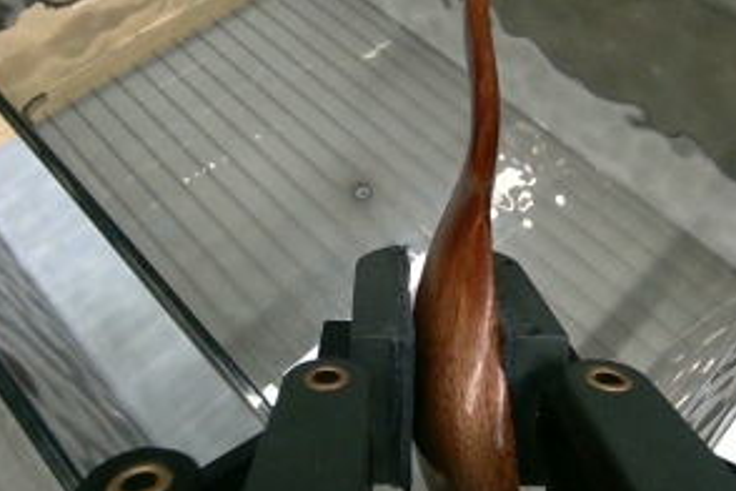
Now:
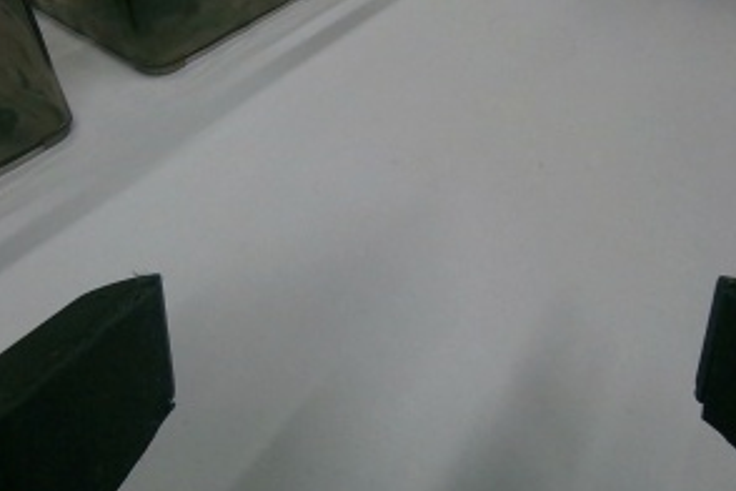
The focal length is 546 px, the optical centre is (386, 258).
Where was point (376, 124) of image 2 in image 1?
out of view
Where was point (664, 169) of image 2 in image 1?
out of view
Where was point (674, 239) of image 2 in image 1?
out of view
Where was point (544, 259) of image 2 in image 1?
out of view
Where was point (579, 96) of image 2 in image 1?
out of view
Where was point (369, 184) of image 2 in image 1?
out of view
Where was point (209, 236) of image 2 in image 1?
out of view
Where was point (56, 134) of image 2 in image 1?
out of view
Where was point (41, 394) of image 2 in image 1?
on the gripper
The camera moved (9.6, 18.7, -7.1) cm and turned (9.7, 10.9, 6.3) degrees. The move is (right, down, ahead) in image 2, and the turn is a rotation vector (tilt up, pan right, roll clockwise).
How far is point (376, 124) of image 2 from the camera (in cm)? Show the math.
Match in image 1: out of view, so can't triangulate
Depth by eye ~ 19.7 cm
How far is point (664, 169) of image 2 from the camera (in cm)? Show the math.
Match in image 1: out of view, so can't triangulate
Depth by eye ~ 20.1 cm
